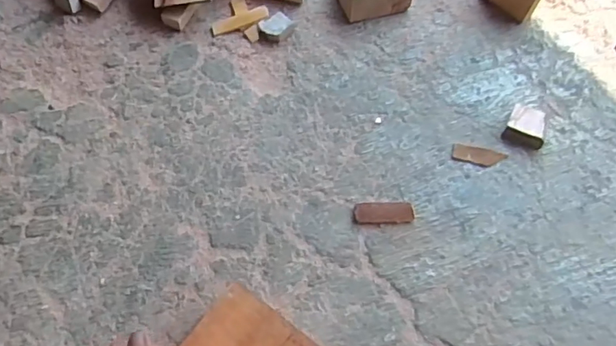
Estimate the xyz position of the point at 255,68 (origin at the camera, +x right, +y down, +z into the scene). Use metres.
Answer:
(-0.102, -0.194, 0.952)

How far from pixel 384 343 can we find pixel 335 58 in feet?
1.643

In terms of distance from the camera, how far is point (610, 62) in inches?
38.19

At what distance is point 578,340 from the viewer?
29.84 inches

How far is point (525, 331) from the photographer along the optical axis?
75.5 centimetres

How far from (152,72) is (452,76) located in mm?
538

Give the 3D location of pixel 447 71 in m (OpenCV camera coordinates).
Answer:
(0.238, -0.180, 0.961)

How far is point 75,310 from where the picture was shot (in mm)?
725

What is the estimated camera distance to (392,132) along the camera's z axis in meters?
0.892

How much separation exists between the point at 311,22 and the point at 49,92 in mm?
511

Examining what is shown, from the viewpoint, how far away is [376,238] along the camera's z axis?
80.3 cm

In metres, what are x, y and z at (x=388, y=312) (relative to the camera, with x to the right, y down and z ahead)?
(0.106, 0.194, 0.754)

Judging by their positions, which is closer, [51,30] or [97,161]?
[97,161]

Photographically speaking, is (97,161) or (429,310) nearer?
(429,310)

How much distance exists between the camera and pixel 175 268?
766mm

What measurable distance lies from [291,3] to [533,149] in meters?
0.505

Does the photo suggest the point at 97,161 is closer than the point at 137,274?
No

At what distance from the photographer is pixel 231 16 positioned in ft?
3.251

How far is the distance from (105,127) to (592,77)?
2.749ft

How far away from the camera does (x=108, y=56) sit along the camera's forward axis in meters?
0.949

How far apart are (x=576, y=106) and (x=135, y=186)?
0.735m

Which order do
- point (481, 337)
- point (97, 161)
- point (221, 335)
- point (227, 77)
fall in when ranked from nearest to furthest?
point (221, 335)
point (481, 337)
point (97, 161)
point (227, 77)

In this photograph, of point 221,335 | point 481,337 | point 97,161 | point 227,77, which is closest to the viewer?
point 221,335
